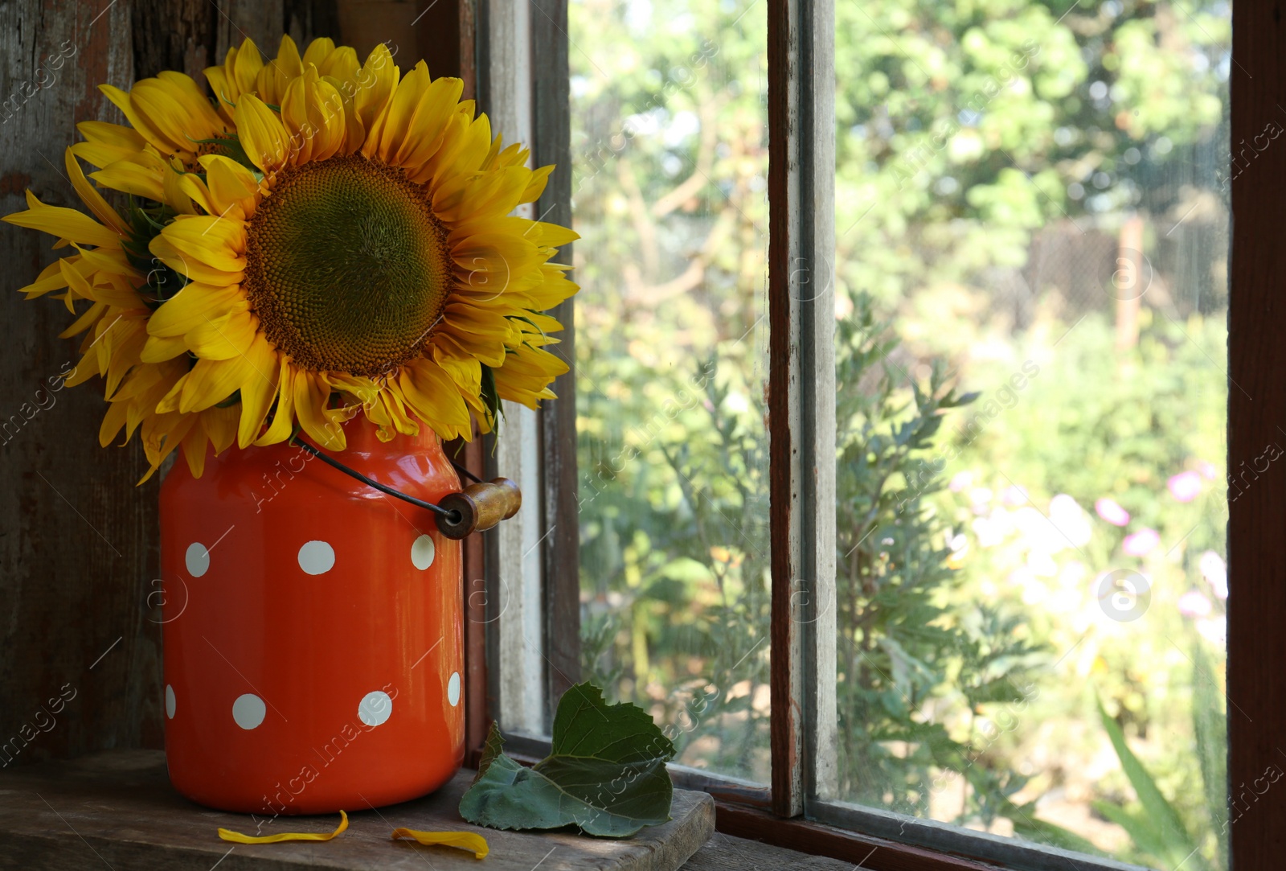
Seen from the camera, the orange tin can lies at a depth of 727 mm.
The wooden handle grip is at a depth of 747 mm.
The surface at 986,425 appears at a camera distance of 772 mm.
From the viewpoint of this photo, the fallen yellow petal located at 283,836 is 701 mm away.
The green leaf on windowsill located at 579,774 sits 763 mm from the camera.
The z-distance from the camera to the yellow sunflower petal located at 257,390 is 693 mm.
From where the picture was taken, the sunflower center disc located at 346,265 is about 695 mm away.
